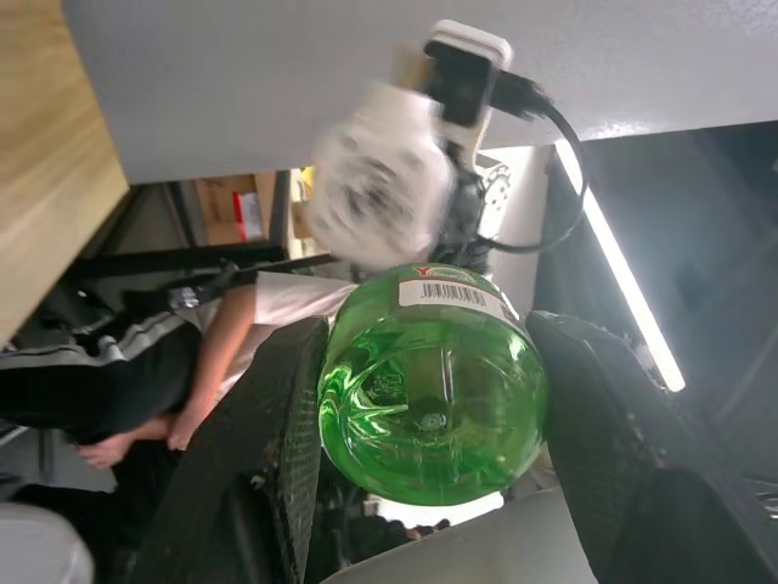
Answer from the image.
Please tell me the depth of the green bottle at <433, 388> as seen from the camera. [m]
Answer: 0.086 m
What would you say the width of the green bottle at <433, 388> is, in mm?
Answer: 40 mm
